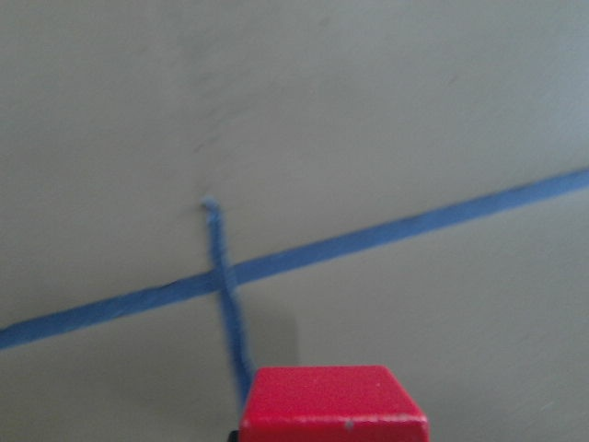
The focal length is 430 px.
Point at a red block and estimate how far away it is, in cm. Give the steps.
Position in the image: (297, 404)
Opposite edges: (247, 403), (415, 403)
Apparent size = 415 - 247 = 168 px
Actual size ~ 5.0 cm
Distance = focal length * actual size / apparent size = 430 * 5.0 / 168 = 12.8 cm
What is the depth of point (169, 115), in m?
0.207
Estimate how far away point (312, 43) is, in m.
0.217
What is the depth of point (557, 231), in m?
0.216
